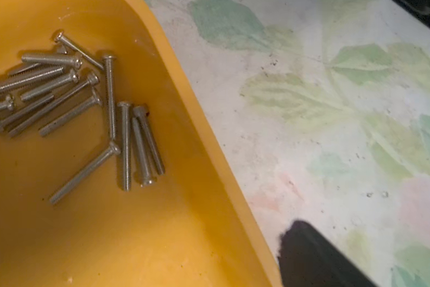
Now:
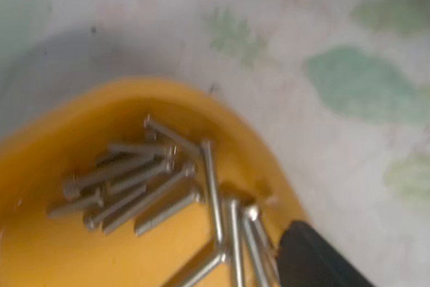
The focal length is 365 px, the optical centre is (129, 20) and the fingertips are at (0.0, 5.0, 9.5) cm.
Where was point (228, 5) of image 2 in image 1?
out of view
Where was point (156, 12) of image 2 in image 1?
out of view
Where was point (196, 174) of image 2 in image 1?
[97, 82]
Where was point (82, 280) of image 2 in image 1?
out of view
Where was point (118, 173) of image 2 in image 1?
[28, 81]
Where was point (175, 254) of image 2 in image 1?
[73, 153]
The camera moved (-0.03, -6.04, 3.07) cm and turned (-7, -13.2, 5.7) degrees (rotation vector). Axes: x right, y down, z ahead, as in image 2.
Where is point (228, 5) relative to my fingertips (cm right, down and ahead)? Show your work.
Same point in image 1: out of view, so can't triangulate
Estimated depth: about 18.8 cm
Right of the camera = (x - centre x) * depth / focal length = (228 - 129) * 18.8 / 365 = 5.1 cm
Down from the camera = (y - centre y) * depth / focal length = (5 - 20) * 18.8 / 365 = -0.8 cm
Offset = (right, down, depth) - fingertips = (5.1, -0.8, 18.8) - (0.0, 5.0, 9.5) = (5.1, -5.8, 9.3) cm
Between the fingers? no
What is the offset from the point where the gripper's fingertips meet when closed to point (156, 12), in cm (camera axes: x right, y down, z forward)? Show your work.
Same point in image 1: out of view, so can't triangulate
Estimated depth: about 19.6 cm
Right of the camera = (x - centre x) * depth / focal length = (156 - 129) * 19.6 / 365 = 1.4 cm
Down from the camera = (y - centre y) * depth / focal length = (12 - 20) * 19.6 / 365 = -0.4 cm
Offset = (right, down, depth) - fingertips = (1.4, -0.4, 19.6) - (0.0, 5.0, 9.5) = (1.4, -5.4, 10.1) cm
Between the fingers? no
